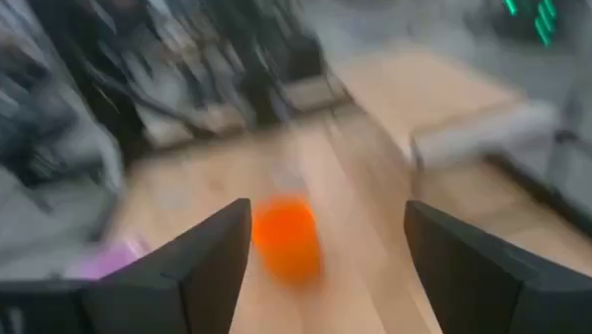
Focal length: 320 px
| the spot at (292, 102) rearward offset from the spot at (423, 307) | 49 cm |
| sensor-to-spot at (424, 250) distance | 9 cm |
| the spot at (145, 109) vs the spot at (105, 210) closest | The spot at (105, 210) |
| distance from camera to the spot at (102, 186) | 73 cm |
